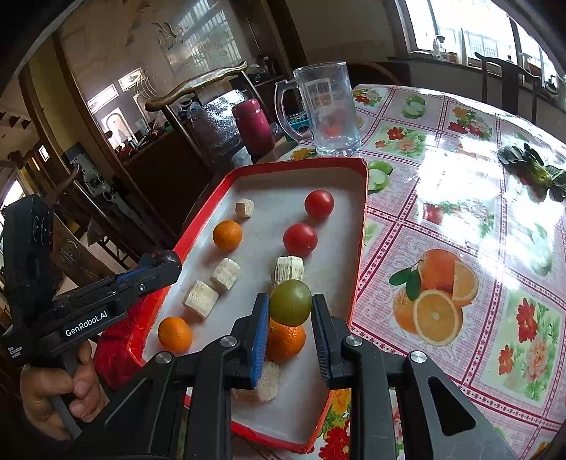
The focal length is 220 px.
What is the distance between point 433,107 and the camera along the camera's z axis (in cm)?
30.3

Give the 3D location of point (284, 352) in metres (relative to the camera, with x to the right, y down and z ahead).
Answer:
(-0.003, 0.074, 0.136)

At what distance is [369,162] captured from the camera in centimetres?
29.1

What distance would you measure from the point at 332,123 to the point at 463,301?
0.286 m

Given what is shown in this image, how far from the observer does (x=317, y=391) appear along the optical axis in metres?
0.130

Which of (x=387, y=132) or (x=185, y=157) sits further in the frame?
(x=185, y=157)

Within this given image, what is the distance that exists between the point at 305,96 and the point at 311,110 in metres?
0.024

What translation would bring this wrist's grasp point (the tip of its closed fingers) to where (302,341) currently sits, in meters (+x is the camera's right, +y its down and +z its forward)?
(0.009, 0.032, 0.013)

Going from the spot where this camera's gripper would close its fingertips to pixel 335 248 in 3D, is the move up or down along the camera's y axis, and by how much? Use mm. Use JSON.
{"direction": "up", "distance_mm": 31}

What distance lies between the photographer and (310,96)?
0.867 ft

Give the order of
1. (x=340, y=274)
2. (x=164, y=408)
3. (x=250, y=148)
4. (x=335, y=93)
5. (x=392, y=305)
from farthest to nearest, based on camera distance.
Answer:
(x=250, y=148) > (x=335, y=93) > (x=340, y=274) > (x=392, y=305) > (x=164, y=408)

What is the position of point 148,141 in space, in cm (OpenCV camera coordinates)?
(-73.4, -53.4, 87.6)

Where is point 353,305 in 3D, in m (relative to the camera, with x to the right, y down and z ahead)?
(0.044, 0.042, 0.139)

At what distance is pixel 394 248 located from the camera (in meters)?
0.191

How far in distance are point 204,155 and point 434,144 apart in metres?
0.649

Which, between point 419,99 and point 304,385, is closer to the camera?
point 304,385

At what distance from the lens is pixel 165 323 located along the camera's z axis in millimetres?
168

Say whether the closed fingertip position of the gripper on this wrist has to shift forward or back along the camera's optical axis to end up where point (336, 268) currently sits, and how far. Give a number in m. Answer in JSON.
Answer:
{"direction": "forward", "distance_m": 0.066}

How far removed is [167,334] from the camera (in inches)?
6.32

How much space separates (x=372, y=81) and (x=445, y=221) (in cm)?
162.0

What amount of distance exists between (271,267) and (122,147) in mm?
1261

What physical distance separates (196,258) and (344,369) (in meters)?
0.238

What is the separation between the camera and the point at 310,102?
27.3 centimetres

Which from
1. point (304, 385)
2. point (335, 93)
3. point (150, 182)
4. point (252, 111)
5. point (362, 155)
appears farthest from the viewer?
point (150, 182)

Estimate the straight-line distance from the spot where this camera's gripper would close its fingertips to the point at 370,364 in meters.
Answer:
0.073

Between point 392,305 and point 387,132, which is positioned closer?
point 392,305

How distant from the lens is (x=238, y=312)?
0.636 ft
